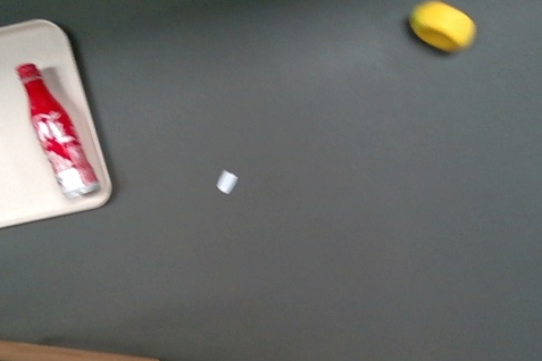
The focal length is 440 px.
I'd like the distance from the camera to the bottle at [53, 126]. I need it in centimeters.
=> 61.5 cm.
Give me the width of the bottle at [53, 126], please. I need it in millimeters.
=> 50 mm.
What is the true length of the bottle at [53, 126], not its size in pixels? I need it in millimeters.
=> 193 mm.
